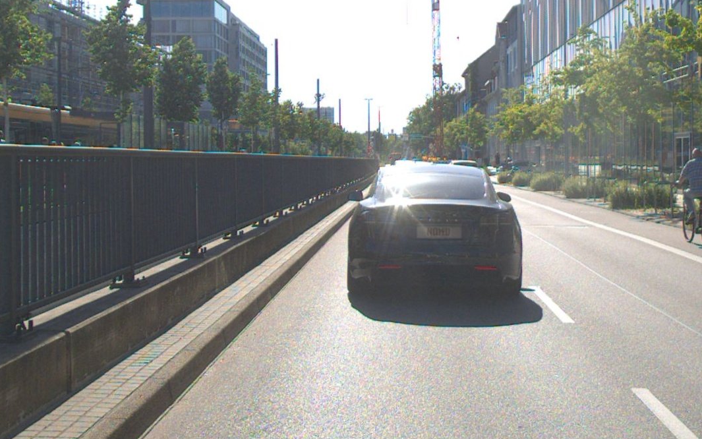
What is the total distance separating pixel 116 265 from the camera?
26.1ft

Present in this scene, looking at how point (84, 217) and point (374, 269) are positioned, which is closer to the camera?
point (84, 217)

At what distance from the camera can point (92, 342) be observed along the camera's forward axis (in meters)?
6.57

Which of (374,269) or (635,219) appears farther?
(635,219)

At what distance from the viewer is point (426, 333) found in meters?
9.16

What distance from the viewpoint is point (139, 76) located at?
34631 millimetres

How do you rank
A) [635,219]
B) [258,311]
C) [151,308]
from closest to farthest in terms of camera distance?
[151,308] < [258,311] < [635,219]

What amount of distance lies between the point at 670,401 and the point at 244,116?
59.1 meters

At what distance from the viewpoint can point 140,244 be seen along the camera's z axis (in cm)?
857

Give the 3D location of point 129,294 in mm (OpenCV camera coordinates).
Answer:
(-1542, 496, 7649)

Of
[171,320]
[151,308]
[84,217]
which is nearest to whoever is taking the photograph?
[84,217]

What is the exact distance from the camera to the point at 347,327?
9.54 metres

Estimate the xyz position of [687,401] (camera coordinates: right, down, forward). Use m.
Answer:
(2.10, 1.09, 6.58)

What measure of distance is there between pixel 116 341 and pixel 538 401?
2.74 m

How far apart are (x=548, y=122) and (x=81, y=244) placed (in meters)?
49.6

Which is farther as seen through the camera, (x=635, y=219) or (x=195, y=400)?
(x=635, y=219)

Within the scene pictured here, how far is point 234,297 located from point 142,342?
8.32 ft

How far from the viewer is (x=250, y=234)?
13167 millimetres

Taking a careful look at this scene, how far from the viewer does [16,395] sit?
5426 mm

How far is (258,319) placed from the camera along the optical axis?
1010 centimetres

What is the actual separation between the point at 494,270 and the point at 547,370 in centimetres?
337

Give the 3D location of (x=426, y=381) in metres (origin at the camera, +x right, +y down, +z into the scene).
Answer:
(0.52, 1.05, 7.28)

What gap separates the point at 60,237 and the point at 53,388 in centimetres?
109
